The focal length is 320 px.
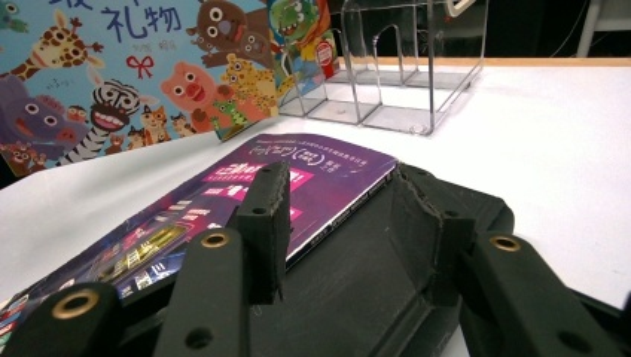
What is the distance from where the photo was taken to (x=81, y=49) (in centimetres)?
29.8

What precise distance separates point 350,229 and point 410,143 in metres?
0.15

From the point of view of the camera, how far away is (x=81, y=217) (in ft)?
1.09

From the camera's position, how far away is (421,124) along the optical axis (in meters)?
0.32

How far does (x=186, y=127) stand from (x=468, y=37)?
0.31m

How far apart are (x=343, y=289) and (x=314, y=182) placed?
0.257ft

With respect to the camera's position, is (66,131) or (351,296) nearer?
(351,296)

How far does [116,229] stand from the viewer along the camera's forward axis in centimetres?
27.3

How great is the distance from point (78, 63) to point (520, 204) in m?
0.39

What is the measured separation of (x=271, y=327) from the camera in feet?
0.47

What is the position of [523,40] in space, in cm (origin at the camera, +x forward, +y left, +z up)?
(144.0, -93.5, 61.7)

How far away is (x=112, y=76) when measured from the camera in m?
0.32

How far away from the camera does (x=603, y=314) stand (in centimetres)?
6.1

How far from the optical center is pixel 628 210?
0.19 metres

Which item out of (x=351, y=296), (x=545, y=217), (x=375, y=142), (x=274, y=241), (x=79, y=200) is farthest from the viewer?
(x=79, y=200)

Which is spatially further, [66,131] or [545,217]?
[66,131]

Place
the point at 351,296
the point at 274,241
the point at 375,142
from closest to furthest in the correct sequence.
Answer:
the point at 274,241, the point at 351,296, the point at 375,142

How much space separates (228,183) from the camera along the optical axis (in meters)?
0.26

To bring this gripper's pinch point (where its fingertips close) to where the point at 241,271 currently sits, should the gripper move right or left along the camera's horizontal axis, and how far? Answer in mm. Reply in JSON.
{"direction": "left", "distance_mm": 23}

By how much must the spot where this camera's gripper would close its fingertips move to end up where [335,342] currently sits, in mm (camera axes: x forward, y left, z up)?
(20, 0, -61)

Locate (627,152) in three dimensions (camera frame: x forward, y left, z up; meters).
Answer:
(0.228, -0.221, 0.018)

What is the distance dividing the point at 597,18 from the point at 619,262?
5.597 ft

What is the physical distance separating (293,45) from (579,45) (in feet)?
5.35

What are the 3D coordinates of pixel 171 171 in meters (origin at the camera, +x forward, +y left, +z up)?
(0.368, 0.163, 0.007)

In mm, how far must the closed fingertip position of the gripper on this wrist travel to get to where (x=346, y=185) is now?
89

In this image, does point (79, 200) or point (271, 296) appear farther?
point (79, 200)

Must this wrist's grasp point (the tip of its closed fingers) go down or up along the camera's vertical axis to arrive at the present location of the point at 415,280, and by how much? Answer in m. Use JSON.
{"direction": "down", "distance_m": 0.021}
